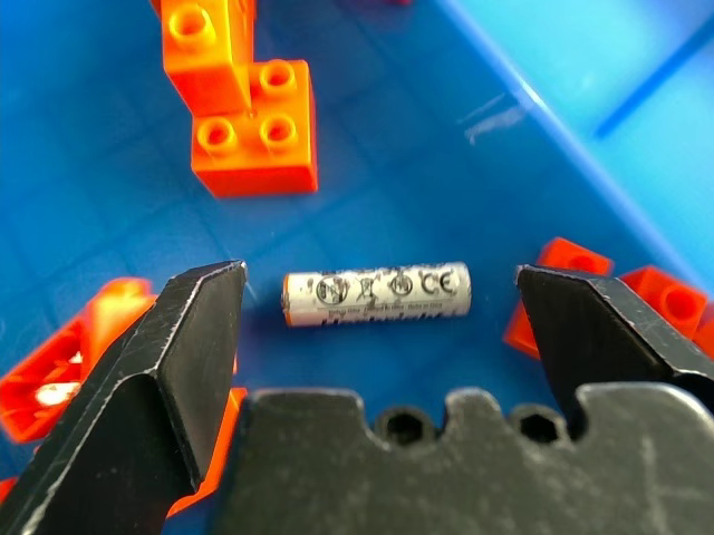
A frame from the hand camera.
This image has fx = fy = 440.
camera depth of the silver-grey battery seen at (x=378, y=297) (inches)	4
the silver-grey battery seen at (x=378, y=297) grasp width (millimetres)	12
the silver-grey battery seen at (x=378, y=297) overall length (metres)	0.05
